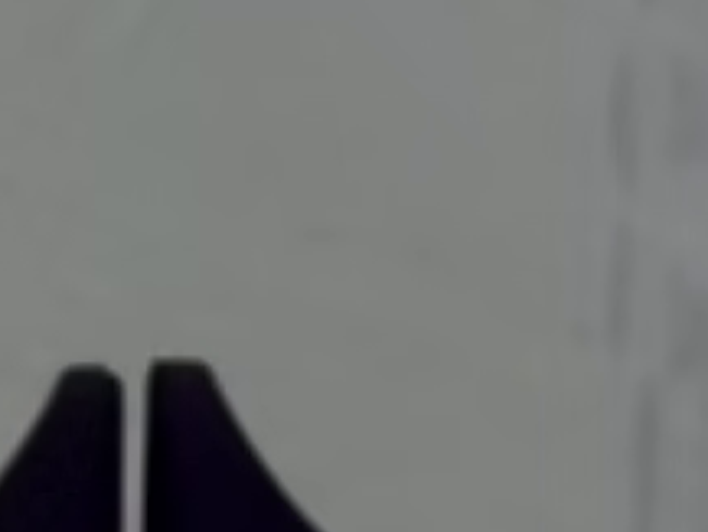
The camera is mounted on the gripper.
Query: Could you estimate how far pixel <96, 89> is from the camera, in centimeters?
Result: 36.6
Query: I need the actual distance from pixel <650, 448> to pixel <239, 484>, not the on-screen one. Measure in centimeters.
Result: 27.0
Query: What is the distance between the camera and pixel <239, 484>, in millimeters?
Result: 95
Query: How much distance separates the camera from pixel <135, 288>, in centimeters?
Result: 32.7
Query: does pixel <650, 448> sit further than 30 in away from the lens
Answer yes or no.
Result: No.
